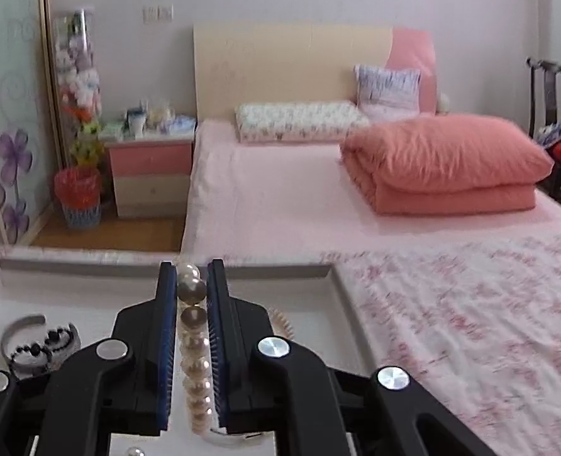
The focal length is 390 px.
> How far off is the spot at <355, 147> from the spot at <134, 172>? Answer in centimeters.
I get 113.1 centimeters.
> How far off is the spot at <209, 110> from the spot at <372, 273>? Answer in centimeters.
I get 186.9 centimeters.
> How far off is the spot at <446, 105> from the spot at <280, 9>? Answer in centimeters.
I get 118.2 centimeters.
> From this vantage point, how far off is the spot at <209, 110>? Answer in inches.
80.9 inches, roughly.
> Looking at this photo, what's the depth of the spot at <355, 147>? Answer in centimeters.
It's roughly 143.5 centimeters from the lens.
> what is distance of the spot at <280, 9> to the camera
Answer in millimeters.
1945 millimeters or so.
